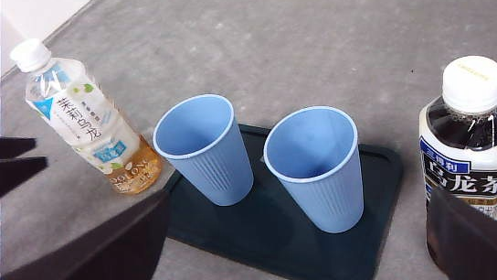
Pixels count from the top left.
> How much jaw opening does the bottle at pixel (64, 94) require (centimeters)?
5.7 centimeters
